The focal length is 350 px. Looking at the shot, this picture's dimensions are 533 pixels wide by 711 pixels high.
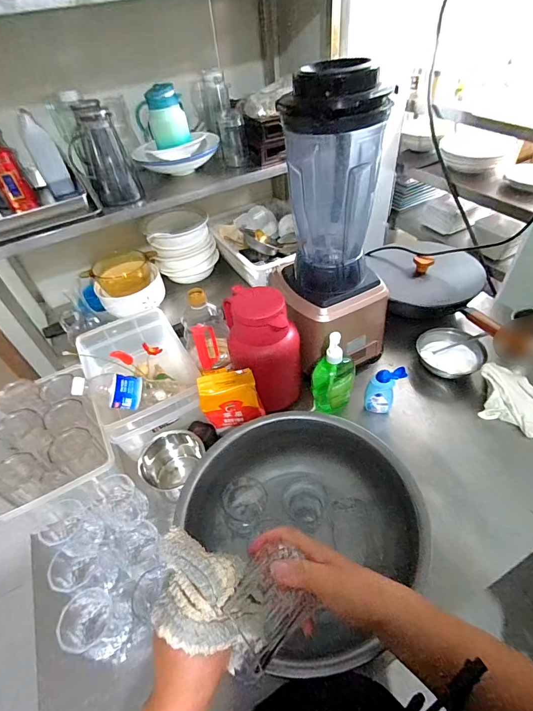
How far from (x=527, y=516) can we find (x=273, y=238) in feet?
4.15

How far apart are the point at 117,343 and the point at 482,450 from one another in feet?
2.67

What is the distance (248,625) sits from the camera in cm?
28.8

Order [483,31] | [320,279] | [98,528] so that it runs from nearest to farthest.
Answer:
[98,528] < [320,279] < [483,31]

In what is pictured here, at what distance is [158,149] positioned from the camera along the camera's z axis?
1.21m

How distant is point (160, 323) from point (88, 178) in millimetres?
620

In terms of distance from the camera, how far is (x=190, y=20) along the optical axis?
124.2 cm

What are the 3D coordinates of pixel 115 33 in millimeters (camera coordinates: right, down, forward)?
(-495, -1055, 1221)

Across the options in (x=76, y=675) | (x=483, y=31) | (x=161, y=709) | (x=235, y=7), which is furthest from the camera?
(x=483, y=31)

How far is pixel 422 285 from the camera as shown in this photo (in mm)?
894

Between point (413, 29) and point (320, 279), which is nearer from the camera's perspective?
point (320, 279)

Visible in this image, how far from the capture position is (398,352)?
83.6cm

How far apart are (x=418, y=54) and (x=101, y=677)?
1.88 m

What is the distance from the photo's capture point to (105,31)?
1.21m

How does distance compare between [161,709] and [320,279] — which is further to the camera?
[320,279]

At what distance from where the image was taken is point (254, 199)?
62.00 inches

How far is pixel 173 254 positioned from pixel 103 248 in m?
0.26

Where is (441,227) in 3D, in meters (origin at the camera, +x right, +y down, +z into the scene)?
(0.706, -0.514, 1.442)

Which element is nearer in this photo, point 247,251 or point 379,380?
point 379,380

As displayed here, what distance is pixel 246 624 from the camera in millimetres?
287

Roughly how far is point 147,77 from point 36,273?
0.84 m

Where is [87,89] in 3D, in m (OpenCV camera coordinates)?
(-0.627, -0.927, 1.291)

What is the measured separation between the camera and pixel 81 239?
134.6cm
